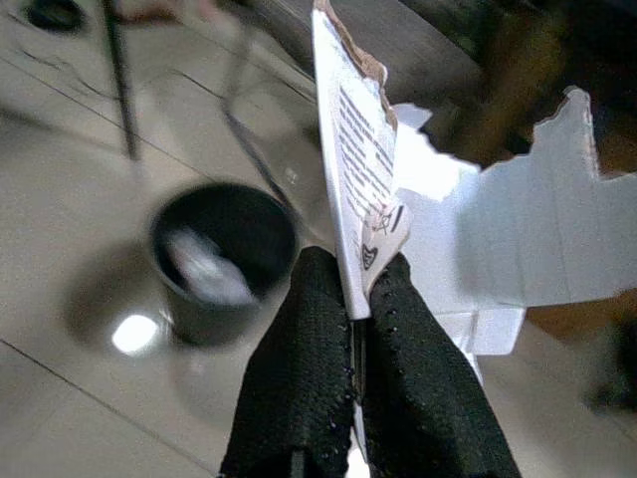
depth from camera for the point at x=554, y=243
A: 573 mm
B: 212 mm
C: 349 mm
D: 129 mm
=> D
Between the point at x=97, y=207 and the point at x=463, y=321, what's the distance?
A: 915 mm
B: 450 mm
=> A
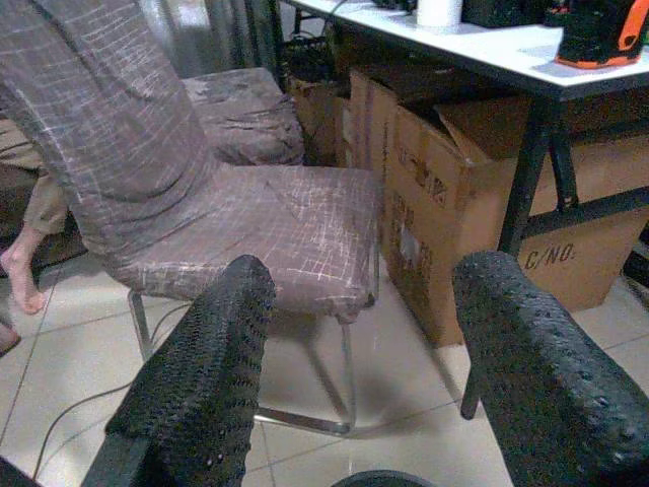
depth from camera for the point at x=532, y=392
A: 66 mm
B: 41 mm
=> A
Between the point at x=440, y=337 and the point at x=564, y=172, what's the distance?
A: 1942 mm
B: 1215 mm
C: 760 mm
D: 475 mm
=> D
